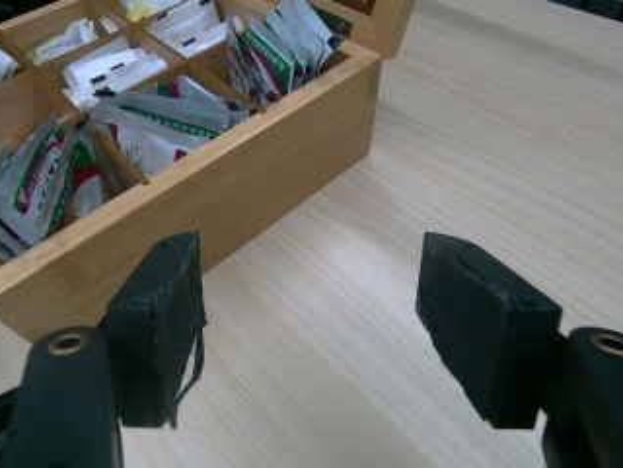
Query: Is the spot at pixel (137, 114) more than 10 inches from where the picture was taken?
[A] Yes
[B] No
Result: B
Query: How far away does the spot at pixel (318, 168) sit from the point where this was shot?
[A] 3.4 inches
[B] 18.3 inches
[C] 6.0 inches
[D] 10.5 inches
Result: D
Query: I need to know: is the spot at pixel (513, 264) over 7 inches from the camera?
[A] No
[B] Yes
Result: B
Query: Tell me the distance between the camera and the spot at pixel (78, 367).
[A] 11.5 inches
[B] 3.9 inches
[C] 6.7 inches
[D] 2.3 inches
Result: D
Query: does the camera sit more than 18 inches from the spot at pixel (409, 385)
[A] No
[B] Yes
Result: A
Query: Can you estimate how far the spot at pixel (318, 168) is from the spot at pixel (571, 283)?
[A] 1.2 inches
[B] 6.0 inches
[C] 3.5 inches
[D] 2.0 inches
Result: B
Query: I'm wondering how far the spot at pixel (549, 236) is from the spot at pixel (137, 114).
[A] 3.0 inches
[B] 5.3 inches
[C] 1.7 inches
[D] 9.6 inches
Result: D
